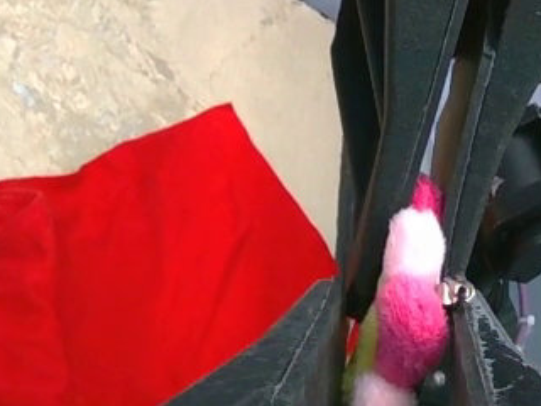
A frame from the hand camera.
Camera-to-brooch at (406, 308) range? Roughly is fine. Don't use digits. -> one hundred twenty-two millimetres
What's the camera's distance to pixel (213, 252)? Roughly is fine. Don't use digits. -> four hundred thirty-one millimetres
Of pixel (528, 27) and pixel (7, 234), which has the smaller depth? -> pixel (528, 27)
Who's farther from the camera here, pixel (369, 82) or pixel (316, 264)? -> pixel (316, 264)
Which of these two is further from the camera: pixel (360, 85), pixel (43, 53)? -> pixel (43, 53)
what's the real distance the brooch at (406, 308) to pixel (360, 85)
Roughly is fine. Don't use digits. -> sixty-nine millimetres
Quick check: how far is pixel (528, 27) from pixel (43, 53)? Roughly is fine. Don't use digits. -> three hundred sixty millimetres
